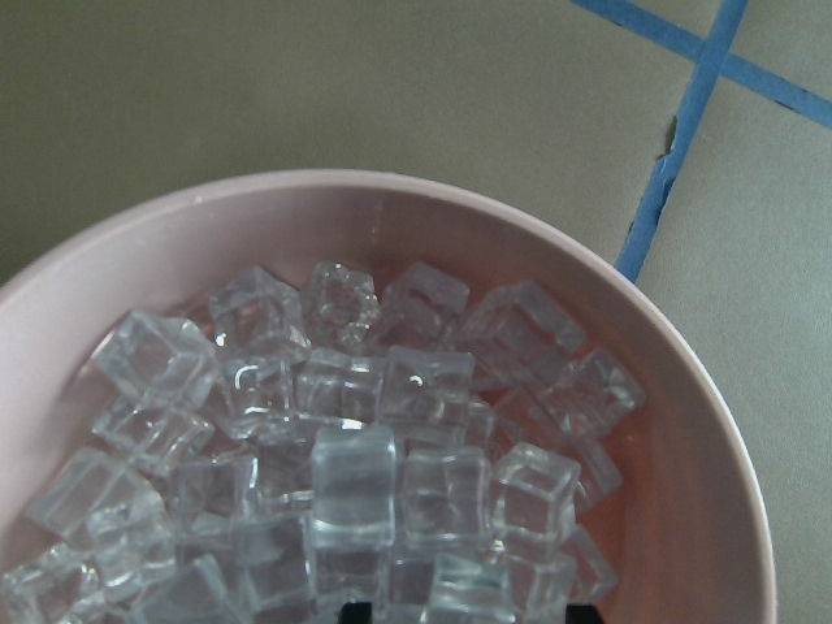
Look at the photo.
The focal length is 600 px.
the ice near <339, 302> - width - 0.024 m
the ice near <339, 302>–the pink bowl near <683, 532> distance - 0.116 m
